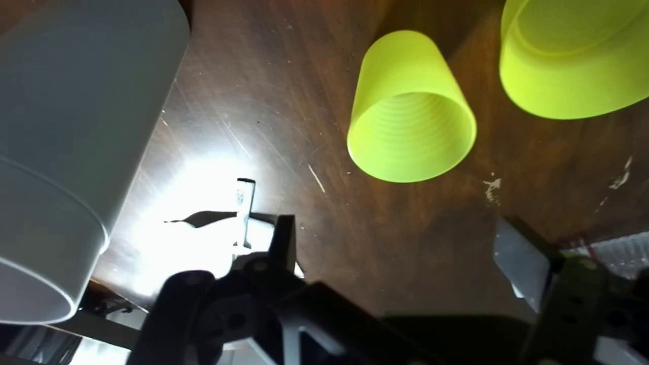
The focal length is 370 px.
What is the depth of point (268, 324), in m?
0.118
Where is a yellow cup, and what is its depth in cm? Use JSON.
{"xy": [411, 136], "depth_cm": 26.6}
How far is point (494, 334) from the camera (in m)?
0.088
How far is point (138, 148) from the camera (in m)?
0.197
